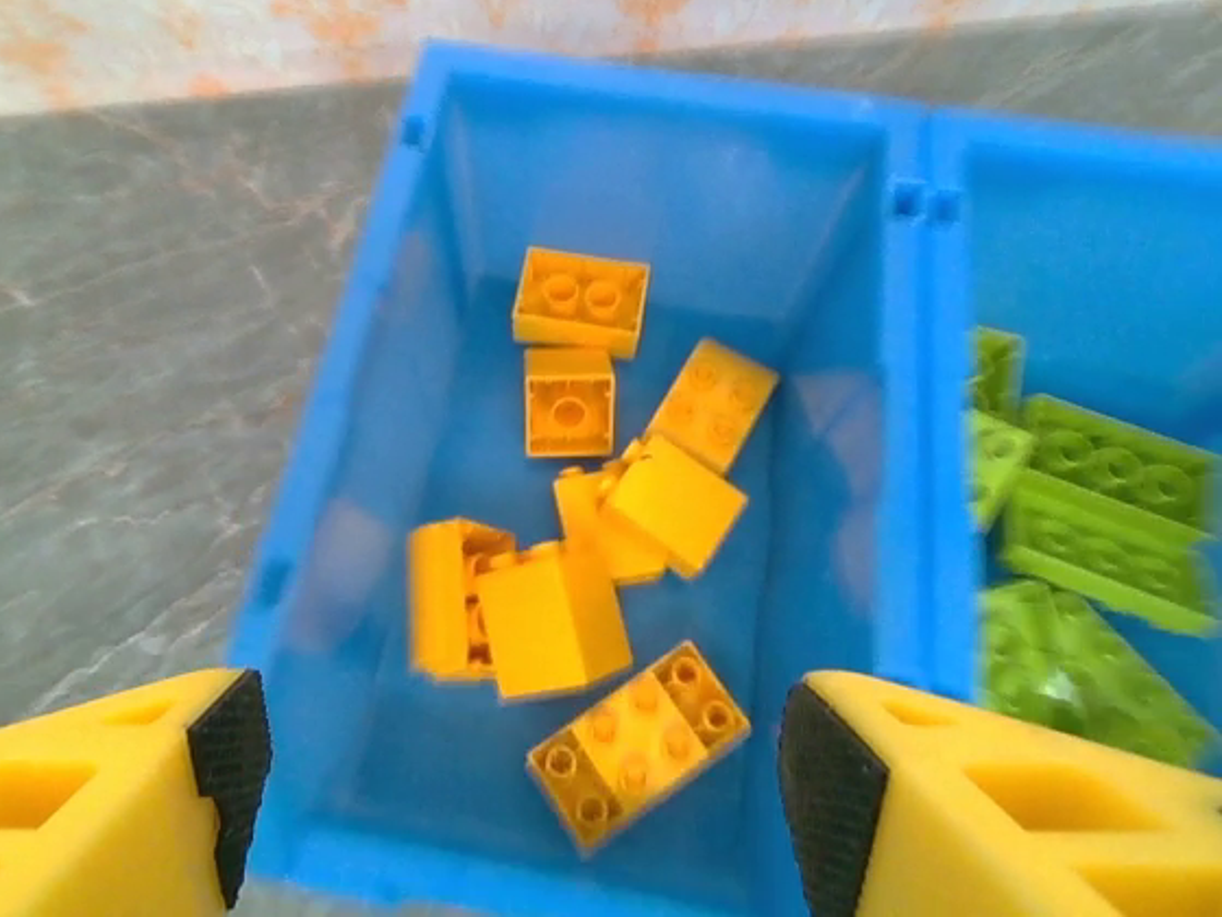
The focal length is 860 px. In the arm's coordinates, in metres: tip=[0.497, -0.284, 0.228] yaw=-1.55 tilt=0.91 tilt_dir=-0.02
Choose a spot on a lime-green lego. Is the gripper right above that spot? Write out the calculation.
Lime-green lego: at (1127, 557)
Going straight down, the gripper lands at: (507, 778)
Error right in the image: about 0.207 m
Error up in the image: about 0.065 m
Image right, in the arm's axes = (cos(yaw), sin(yaw)) = (cos(-1.55), sin(-1.55)) = (0.021, -1.000)
Image up, in the arm's axes = (-sin(yaw), cos(yaw)) = (1.000, 0.021)
Move = error right * image right + error up * image up = 0.207 * (0.021, -1.000) + 0.065 * (1.000, 0.021) = (0.069, -0.206) m
New position = tip + move = (0.497, -0.284) + (0.069, -0.206) = (0.566, -0.490) m
Distance to move = sqrt(0.069^2 + (-0.206)^2) = 0.217 m
Lined up (within 0.02 m)? 0.217 >= 0.02, so no
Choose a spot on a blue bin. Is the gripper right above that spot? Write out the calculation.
Blue bin: at (773, 201)
Going straight down, the gripper lands at: (507, 778)
Error right in the image: about 0.088 m
Error up in the image: about 0.170 m
Image right, in the arm's axes = (cos(yaw), sin(yaw)) = (cos(-1.55), sin(-1.55)) = (0.021, -1.000)
Image up, in the arm's axes = (-sin(yaw), cos(yaw)) = (1.000, 0.021)
Move = error right * image right + error up * image up = 0.088 * (0.021, -1.000) + 0.170 * (1.000, 0.021) = (0.172, -0.084) m
New position = tip + move = (0.497, -0.284) + (0.172, -0.084) = (0.669, -0.368) m
Distance to move = sqrt(0.172^2 + (-0.084)^2) = 0.191 m
Lined up (within 0.02 m)? 0.191 >= 0.02, so no
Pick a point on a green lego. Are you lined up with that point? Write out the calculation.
Green lego: at (1127, 463)
Going straight down, the gripper lands at: (507, 778)
Error right in the image: about 0.215 m
Error up in the image: about 0.097 m
Image right, in the arm's axes = (cos(yaw), sin(yaw)) = (cos(-1.55), sin(-1.55)) = (0.021, -1.000)
Image up, in the arm's axes = (-sin(yaw), cos(yaw)) = (1.000, 0.021)
Move = error right * image right + error up * image up = 0.215 * (0.021, -1.000) + 0.097 * (1.000, 0.021) = (0.102, -0.213) m
New position = tip + move = (0.497, -0.284) + (0.102, -0.213) = (0.599, -0.497) m
Distance to move = sqrt(0.102^2 + (-0.213)^2) = 0.236 m
Lined up (within 0.02 m)? 0.236 >= 0.02, so no
